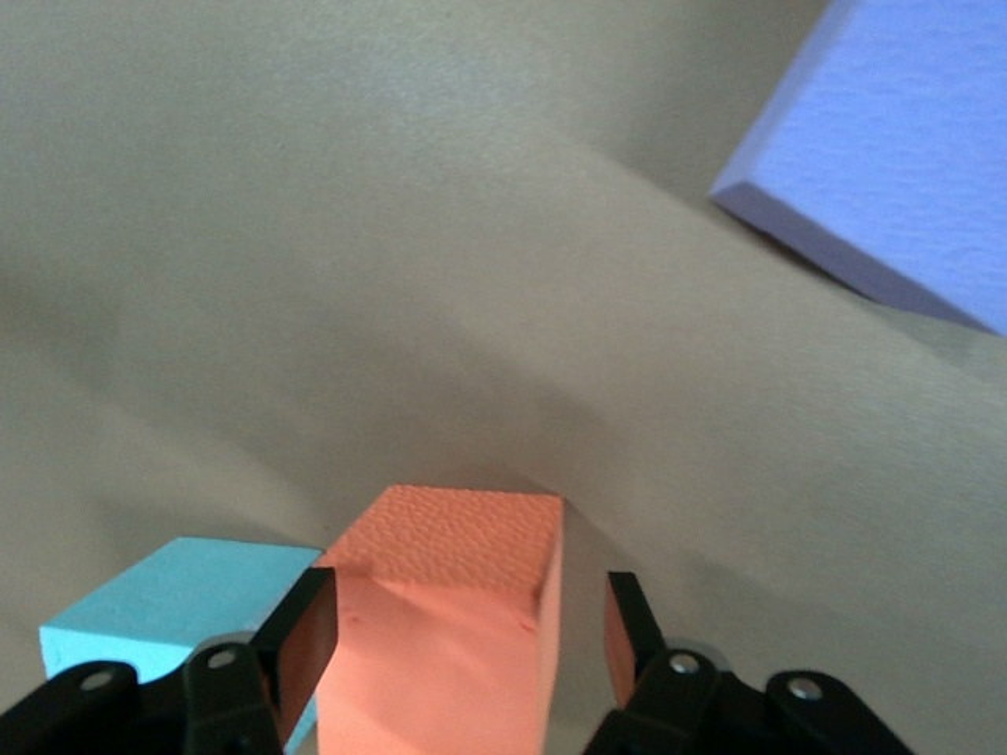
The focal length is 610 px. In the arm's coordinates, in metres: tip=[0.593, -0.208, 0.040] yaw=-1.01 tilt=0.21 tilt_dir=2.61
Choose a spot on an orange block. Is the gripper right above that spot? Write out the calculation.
Orange block: pixel (442, 669)
Where the gripper would land: (470, 614)
Error right in the image ≈ -0.004 m
Error up in the image ≈ -0.007 m
Image right, in the arm's axes = (cos(yaw), sin(yaw)) = (cos(-1.01), sin(-1.01)) = (0.532, -0.847)
Image up, in the arm's axes = (-sin(yaw), cos(yaw)) = (0.847, 0.532)
Move = error right × image right + error up × image up = -0.004 × (0.532, -0.847) + (-0.007) × (0.847, 0.532) = (-0.008, 0.000) m
New position = tip + move = (0.593, -0.208) + (-0.008, 0.000) = (0.585, -0.208) m
Distance to move = √((-0.008)² + 0.000²) = 0.008 m
Lined up (within 0.02 m)? 0.008 < 0.02, so yes
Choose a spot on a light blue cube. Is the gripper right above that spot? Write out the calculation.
Light blue cube: pixel (200, 589)
Where the gripper would land: (470, 614)
Error right in the image ≈ -0.097 m
Error up in the image ≈ -0.009 m, ignoring height (the point only appears above the landing spot because of the viewpoint)
Image right, in the arm's axes = (cos(yaw), sin(yaw)) = (cos(-1.01), sin(-1.01)) = (0.532, -0.847)
Image up, in the arm's axes = (-sin(yaw), cos(yaw)) = (0.847, 0.532)
Move = error right × image right + error up × image up = -0.097 × (0.532, -0.847) + (-0.009) × (0.847, 0.532) = (-0.059, 0.077) m
New position = tip + move = (0.593, -0.208) + (-0.059, 0.077) = (0.534, -0.131) m
Distance to move = √((-0.059)² + 0.077²) = 0.097 m
Lined up (within 0.02 m)? 0.097 ≥ 0.02, so no
